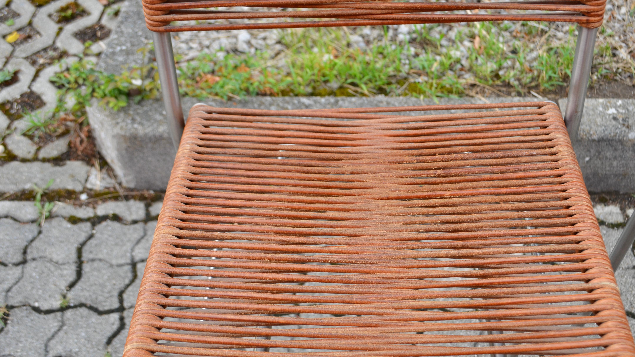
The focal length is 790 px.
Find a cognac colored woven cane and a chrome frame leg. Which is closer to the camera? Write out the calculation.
Cognac colored woven cane: at (381, 293), depth ≈ 77.0 cm
Chrome frame leg: at (168, 86), depth ≈ 85.8 cm
Compare the depths: 77.0 < 85.8
Answer: cognac colored woven cane
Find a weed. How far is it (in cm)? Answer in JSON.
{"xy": [43, 205], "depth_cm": 128.5}
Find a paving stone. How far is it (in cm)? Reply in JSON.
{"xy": [83, 335], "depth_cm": 112.2}
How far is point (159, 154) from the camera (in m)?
1.25
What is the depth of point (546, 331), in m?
0.73
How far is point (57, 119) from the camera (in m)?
1.36
